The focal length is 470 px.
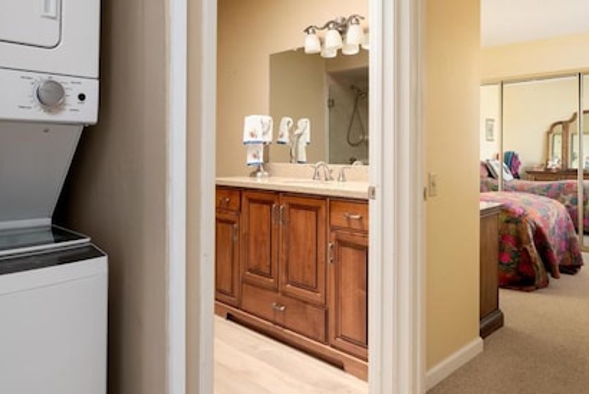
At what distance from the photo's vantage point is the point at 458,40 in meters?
2.38

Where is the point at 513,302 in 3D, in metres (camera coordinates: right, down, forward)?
(1.56, 0.76, 3.64)

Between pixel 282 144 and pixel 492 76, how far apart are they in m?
4.05

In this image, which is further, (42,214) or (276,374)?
(276,374)

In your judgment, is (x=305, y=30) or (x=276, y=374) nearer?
(x=276, y=374)

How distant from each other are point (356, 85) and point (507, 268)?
197cm

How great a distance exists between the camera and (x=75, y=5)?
1.03 meters

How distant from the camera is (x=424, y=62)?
201 centimetres

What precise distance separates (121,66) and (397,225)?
1.26 metres

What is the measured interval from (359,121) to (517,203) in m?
1.74

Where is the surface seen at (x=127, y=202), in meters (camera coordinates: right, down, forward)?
(-0.44, 0.01, 1.19)

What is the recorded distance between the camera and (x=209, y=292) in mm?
1101

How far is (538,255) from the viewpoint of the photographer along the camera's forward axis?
13.1 feet

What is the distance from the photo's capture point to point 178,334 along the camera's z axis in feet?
3.55

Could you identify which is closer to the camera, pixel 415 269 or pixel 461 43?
pixel 415 269

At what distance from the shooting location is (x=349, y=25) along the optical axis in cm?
308

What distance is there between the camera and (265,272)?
2708 millimetres

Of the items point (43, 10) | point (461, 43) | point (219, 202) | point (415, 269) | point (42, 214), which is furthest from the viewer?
point (219, 202)

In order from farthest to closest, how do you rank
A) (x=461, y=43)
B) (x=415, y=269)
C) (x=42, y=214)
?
(x=461, y=43) → (x=415, y=269) → (x=42, y=214)

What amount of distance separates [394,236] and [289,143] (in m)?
1.72

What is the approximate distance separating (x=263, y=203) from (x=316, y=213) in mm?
392

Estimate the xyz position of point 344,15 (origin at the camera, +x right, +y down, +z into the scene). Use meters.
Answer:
(0.31, -1.20, 3.17)

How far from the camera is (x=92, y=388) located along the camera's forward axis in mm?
1054
